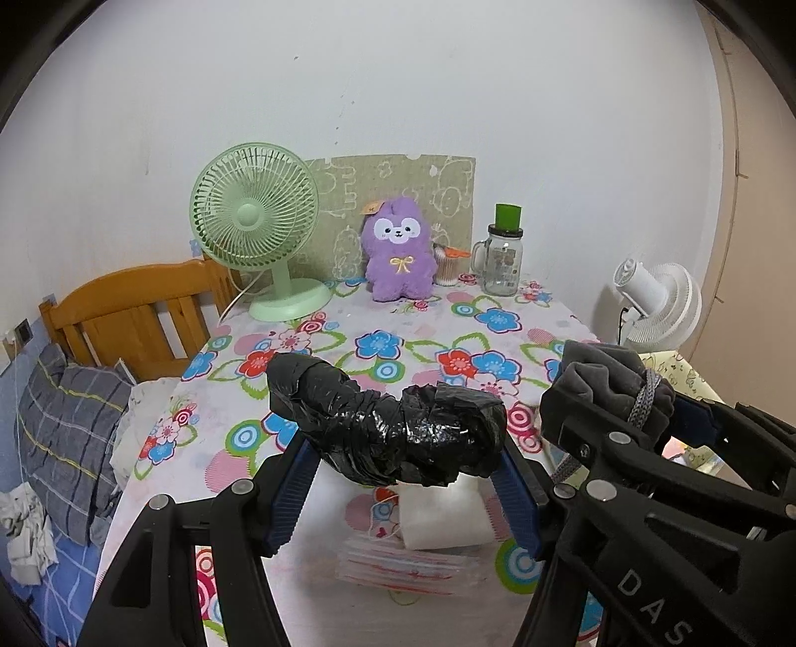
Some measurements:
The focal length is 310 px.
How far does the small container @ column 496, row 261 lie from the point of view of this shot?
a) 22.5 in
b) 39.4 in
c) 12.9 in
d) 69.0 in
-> a) 22.5 in
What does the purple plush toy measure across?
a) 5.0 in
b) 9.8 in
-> a) 5.0 in
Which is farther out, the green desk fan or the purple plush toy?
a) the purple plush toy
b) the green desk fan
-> a) the purple plush toy
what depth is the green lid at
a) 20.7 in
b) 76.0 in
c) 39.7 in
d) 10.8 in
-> a) 20.7 in
